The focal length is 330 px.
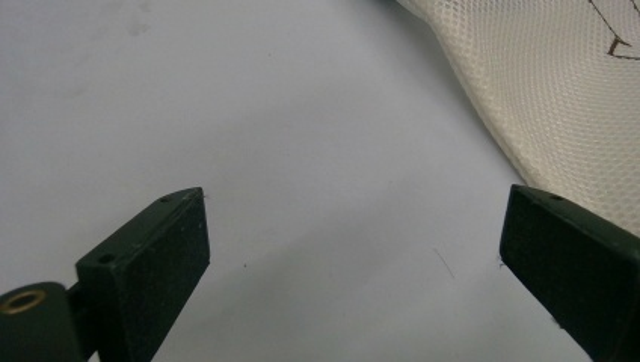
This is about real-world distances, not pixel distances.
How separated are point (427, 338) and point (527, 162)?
0.319ft

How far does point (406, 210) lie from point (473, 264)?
3.5cm

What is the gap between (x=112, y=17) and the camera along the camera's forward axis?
0.663ft

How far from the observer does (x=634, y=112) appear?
16.8cm

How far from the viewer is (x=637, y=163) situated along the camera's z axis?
5.95 inches

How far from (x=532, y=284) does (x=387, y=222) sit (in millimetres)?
68

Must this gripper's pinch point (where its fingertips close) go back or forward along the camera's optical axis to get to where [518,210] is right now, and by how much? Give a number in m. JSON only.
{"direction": "back", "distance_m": 0.028}

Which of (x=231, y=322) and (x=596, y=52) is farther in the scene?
(x=596, y=52)

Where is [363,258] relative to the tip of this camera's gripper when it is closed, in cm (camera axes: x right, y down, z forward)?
(0.8, 2.6, 2.2)

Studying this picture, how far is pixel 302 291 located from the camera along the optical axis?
12.8 centimetres

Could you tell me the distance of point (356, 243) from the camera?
13.8cm

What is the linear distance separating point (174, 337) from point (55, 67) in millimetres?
165

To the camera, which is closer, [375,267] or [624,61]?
[375,267]

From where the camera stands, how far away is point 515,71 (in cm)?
17.5

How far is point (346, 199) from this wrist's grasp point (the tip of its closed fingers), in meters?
0.035

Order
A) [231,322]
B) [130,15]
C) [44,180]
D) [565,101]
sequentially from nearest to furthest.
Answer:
[231,322]
[44,180]
[565,101]
[130,15]

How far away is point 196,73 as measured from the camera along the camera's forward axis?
18.2 cm

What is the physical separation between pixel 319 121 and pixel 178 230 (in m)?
0.106

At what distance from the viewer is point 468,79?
16.6 cm

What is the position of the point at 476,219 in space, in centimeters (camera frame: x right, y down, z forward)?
(7.0, 1.7, 14.5)

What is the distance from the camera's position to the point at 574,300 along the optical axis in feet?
0.220

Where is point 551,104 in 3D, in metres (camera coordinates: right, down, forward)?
(0.124, -0.040, 0.172)

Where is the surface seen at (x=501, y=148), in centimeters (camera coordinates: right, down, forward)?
(9.3, -1.6, 16.5)

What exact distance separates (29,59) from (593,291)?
0.262 meters

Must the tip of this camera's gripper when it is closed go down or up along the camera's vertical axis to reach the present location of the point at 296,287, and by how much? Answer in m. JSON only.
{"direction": "down", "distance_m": 0.035}

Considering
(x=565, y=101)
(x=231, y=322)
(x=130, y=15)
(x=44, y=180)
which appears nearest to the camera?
(x=231, y=322)

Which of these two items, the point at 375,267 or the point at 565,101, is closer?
the point at 375,267
